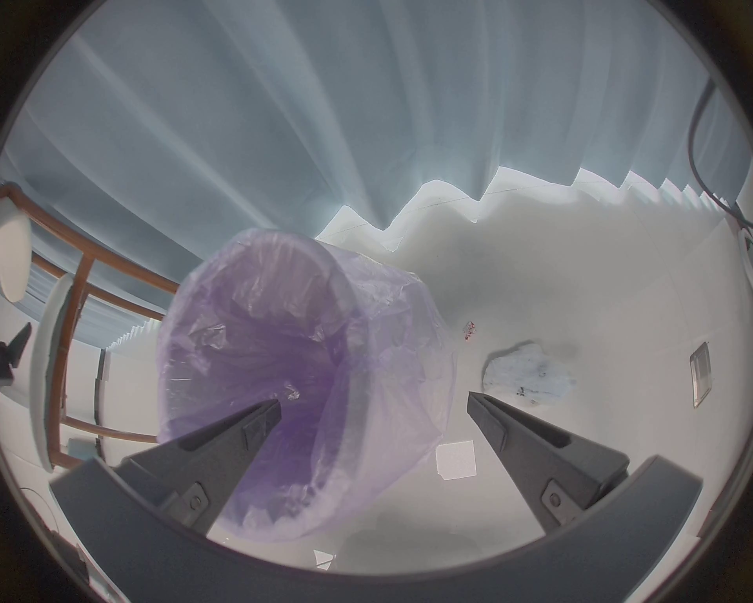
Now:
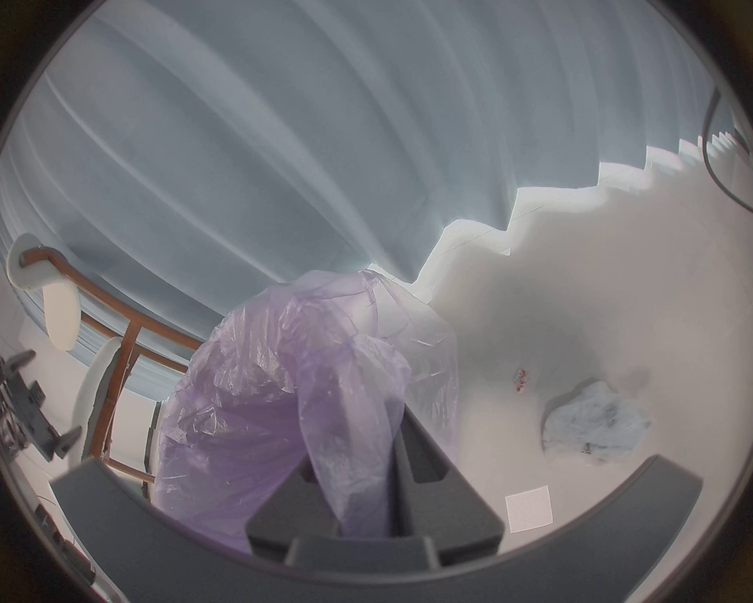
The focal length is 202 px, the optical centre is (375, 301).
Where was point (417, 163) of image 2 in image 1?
[414, 117]
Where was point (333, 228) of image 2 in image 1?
[314, 163]
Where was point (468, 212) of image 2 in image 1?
[449, 176]
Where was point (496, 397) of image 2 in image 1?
[447, 342]
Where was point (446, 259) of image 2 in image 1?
[418, 214]
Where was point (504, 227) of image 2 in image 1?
[477, 198]
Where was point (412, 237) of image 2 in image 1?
[392, 186]
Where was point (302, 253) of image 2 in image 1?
[278, 183]
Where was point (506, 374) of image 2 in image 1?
[458, 324]
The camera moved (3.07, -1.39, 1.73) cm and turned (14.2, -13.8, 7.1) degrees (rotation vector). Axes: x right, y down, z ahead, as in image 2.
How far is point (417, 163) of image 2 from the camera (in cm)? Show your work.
Same point in image 1: (414, 117)
Lens distortion: too large to triangulate
Estimated depth ≈ 29.5 cm
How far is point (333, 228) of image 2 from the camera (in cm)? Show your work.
Same point in image 1: (314, 163)
Lens distortion: too large to triangulate
Estimated depth ≈ 38.4 cm
